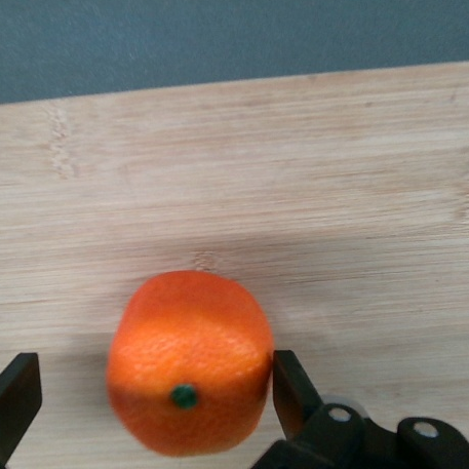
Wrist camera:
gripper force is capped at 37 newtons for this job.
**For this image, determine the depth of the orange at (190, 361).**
~0.135 m

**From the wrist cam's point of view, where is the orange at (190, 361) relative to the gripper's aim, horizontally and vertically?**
right 0.013 m, then up 0.019 m

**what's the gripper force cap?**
37 newtons

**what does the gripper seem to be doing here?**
picking up or placing a fruit

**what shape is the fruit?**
it's roundish, with slightly flattened sides.

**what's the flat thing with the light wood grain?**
it looks like a wooden board or tabletop.

